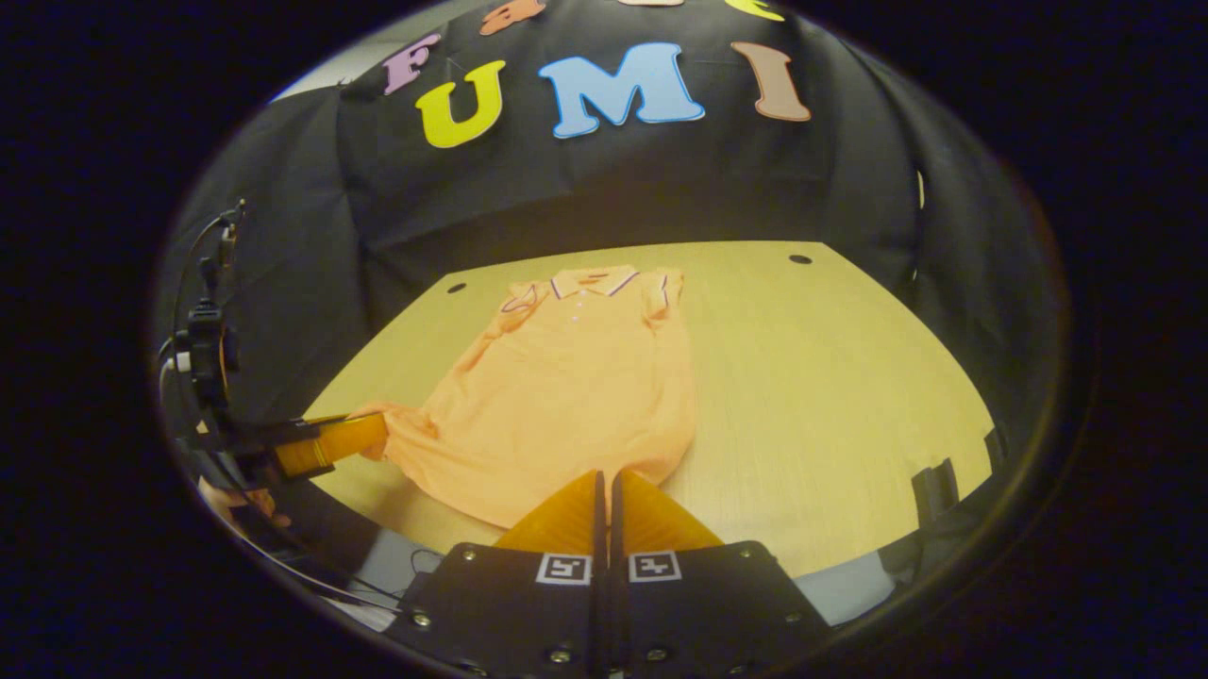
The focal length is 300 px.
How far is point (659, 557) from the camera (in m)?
0.07
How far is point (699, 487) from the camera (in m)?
0.23
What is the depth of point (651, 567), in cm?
6.1
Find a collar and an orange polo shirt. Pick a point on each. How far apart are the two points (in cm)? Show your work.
Collar: pixel (606, 279), depth ≈ 55.4 cm
Orange polo shirt: pixel (563, 397), depth ≈ 33.4 cm
Difference in the image plane ≈ 21.6 cm
Depth difference = 55.4 - 33.4 = 22.0 cm
Total distance = √(difference in the image plane² + depth difference²) = √(21.6² + 22.0²) = 30.8 cm
